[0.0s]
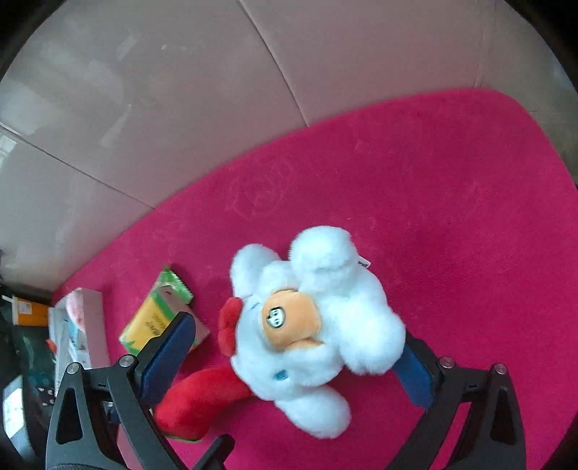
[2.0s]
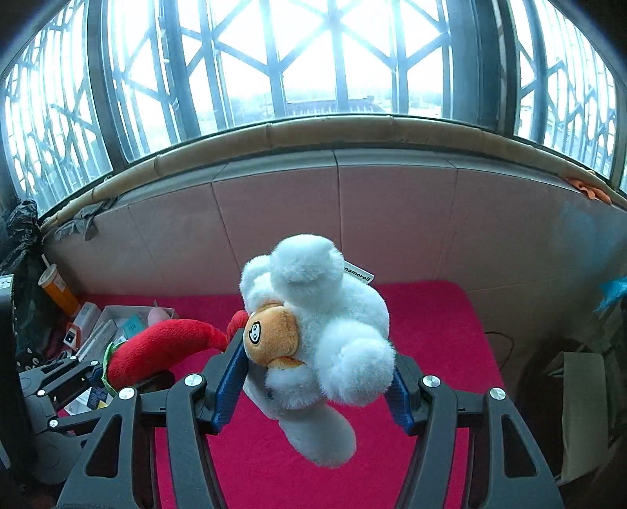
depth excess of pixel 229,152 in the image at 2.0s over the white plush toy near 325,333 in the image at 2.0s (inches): 10.5
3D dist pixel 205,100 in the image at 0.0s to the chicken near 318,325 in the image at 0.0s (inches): 6.2
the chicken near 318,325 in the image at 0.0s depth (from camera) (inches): 3.3
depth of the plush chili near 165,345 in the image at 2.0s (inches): 5.6
